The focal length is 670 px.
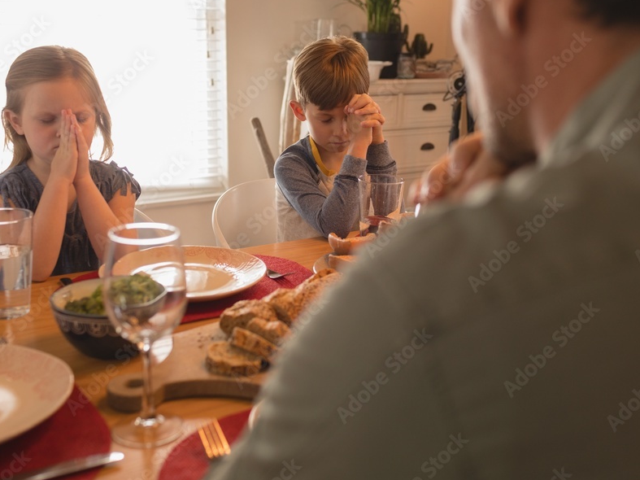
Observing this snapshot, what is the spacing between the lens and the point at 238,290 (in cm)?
130

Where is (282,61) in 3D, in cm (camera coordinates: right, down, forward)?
(-21, -99, 372)

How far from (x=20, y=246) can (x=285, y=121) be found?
7.08 feet

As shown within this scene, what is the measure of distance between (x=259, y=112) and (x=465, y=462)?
344 centimetres

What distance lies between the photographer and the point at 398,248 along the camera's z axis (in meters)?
0.44

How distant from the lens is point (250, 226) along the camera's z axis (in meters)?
2.32

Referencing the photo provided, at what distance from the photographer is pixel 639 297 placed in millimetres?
432

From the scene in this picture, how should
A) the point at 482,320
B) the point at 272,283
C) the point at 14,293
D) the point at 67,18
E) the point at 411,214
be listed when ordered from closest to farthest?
the point at 482,320 < the point at 14,293 < the point at 272,283 < the point at 411,214 < the point at 67,18

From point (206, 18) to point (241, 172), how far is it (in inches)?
32.9

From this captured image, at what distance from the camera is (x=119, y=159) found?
340 centimetres

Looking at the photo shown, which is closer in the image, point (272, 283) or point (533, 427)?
point (533, 427)

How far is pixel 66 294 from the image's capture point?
114 cm

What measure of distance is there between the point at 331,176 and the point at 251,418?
1536mm

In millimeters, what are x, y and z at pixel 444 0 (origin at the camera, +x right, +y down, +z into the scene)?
(793, -1526, 4285)

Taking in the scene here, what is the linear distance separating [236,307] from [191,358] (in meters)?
0.13

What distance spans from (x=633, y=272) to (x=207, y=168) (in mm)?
3387

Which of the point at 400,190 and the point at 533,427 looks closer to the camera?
the point at 533,427

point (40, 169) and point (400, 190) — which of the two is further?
point (40, 169)

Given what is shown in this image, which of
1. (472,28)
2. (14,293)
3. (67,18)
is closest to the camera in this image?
(472,28)

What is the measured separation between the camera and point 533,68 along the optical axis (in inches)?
20.9

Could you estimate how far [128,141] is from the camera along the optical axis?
3405mm

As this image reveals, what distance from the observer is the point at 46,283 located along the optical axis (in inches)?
55.9

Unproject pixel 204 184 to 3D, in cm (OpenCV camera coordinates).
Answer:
(-63, -31, 369)
